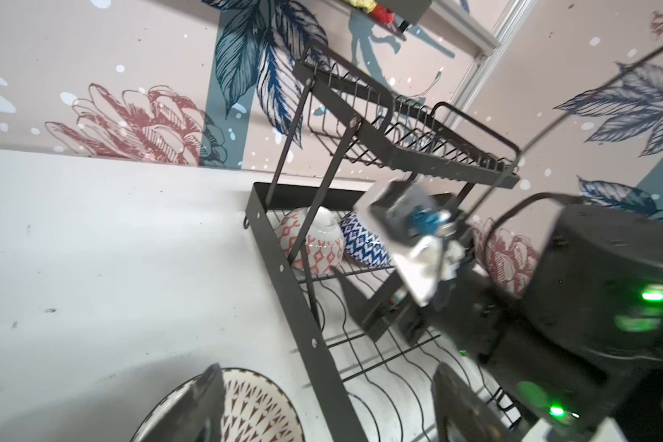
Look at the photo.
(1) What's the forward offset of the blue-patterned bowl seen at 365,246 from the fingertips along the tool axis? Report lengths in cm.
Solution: 33.6
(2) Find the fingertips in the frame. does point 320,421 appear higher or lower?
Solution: lower
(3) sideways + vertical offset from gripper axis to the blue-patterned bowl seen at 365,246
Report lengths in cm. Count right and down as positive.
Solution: (6.7, 16.8)
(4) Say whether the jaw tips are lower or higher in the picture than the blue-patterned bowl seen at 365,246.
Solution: lower
